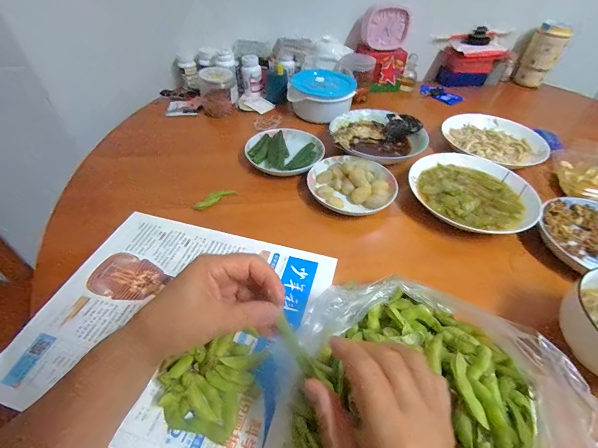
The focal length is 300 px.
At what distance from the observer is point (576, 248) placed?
0.458m

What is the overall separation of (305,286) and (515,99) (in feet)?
3.551

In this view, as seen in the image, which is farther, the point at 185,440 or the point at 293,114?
the point at 293,114

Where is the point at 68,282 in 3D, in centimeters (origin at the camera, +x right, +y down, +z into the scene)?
(-30.7, 7.8, 40.3)

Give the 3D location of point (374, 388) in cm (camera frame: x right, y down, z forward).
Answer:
(4.7, 10.2, 18.8)

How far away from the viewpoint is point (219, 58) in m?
0.770

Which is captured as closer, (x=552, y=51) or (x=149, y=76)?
(x=149, y=76)

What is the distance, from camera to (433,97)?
906 mm

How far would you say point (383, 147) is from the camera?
64.9cm

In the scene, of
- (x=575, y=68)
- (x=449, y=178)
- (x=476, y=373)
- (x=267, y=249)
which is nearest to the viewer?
(x=476, y=373)

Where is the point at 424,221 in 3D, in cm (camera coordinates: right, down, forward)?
(21.3, -0.4, 51.1)

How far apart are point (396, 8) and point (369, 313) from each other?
2.618ft

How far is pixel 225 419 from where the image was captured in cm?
29.3

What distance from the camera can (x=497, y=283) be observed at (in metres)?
0.440

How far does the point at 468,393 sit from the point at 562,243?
0.355 metres

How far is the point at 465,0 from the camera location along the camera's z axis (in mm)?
934

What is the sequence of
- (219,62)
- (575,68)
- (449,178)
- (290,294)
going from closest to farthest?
(290,294)
(449,178)
(219,62)
(575,68)

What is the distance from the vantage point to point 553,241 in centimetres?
46.1

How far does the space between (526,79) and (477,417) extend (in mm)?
1130

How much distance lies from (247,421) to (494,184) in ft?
1.803

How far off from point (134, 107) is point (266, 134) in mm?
435

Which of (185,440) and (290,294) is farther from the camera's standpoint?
(290,294)

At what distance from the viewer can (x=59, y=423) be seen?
0.763ft
